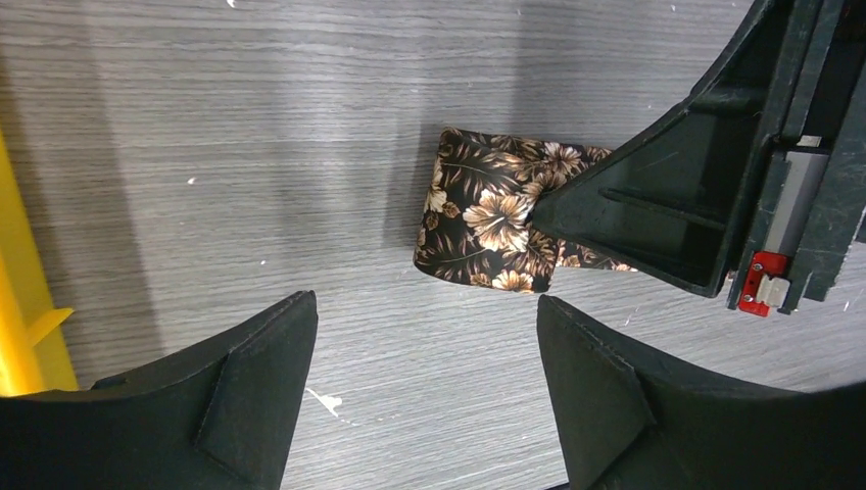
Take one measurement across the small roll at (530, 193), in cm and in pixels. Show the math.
Physical size ≈ 7.0 cm
Opposite edges: (517, 291), (538, 140)
Size in the image = √((538 − 517)² + (291 − 140)²) = 152 px
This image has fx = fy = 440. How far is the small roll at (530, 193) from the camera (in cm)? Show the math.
Distance from the camera = focal length × physical size ÷ size in the image = 440 × 7.0 ÷ 152 = 20.3 cm
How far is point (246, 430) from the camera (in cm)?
9.3
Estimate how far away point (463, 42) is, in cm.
20.6
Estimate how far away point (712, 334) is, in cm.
31.7
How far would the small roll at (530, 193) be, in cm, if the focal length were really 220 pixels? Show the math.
Distance from the camera = focal length × physical size ÷ size in the image = 220 × 7.0 ÷ 152 = 10.1 cm
